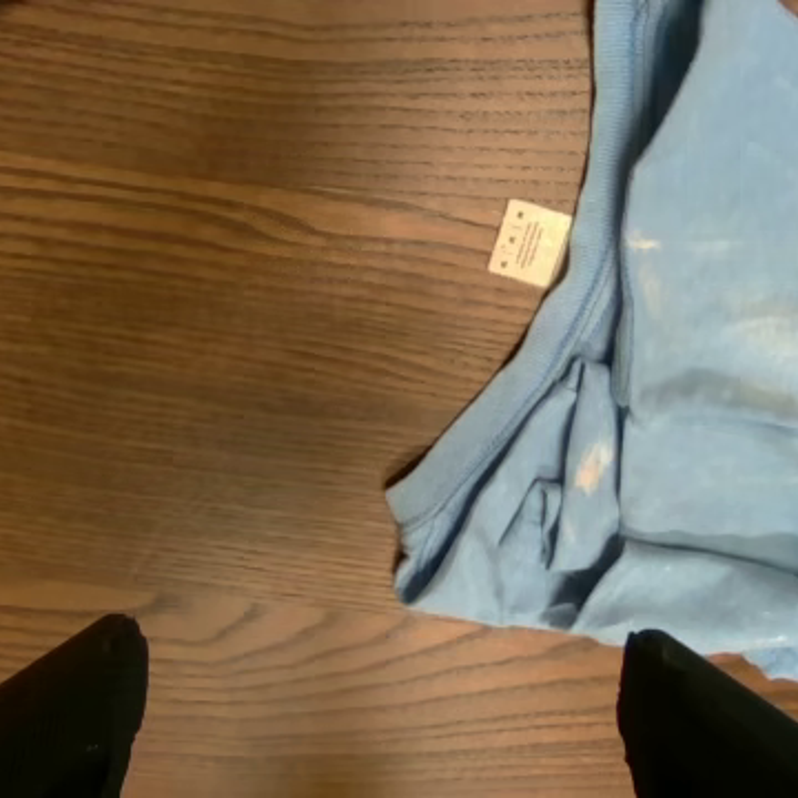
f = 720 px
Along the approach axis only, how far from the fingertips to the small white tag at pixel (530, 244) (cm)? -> 18.0 cm.
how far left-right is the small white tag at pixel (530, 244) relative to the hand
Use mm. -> Right 50 mm.
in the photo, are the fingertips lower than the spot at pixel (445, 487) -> Yes.
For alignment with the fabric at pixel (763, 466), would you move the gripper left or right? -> Right.
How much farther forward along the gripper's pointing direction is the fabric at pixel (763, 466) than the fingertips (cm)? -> 16.9 cm.
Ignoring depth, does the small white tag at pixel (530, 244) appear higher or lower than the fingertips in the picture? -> Higher.
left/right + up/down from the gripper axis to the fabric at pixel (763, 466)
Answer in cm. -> Right 14.6 cm; down 7.3 cm.
